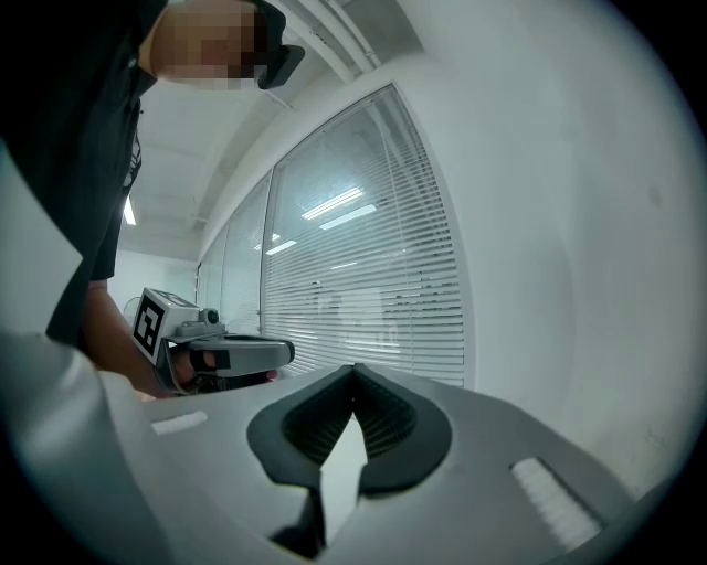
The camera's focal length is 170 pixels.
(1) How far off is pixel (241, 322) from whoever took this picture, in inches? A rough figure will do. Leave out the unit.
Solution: 48
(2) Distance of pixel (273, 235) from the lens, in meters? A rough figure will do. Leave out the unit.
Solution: 1.03
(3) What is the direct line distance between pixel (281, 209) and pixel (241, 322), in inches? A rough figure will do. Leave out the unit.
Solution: 38
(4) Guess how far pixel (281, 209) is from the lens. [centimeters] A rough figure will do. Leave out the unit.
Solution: 103
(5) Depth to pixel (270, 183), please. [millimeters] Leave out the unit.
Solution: 1161
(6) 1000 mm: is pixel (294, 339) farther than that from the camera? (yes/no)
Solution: No
